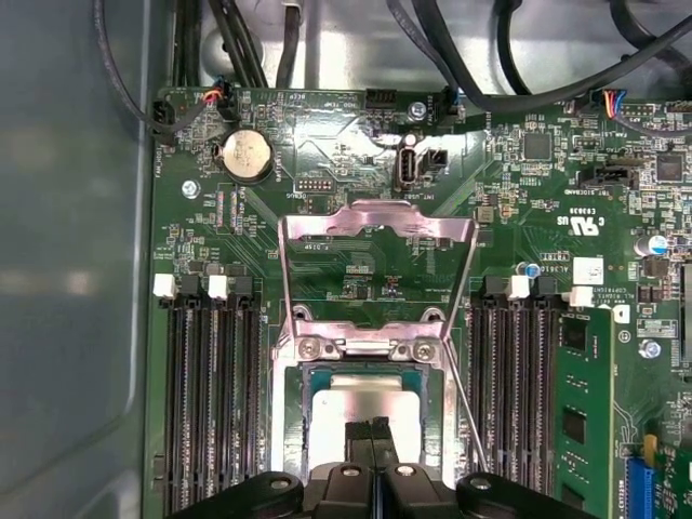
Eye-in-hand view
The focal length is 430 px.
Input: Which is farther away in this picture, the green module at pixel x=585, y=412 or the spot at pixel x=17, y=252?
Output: The green module at pixel x=585, y=412
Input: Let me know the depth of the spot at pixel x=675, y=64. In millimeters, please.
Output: About 182 mm
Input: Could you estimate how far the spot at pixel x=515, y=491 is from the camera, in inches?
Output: About 3.9 in
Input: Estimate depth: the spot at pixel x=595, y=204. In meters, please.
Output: About 0.182 m
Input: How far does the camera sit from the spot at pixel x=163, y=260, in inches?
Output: About 7.0 in
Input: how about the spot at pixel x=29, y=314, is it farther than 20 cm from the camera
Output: No
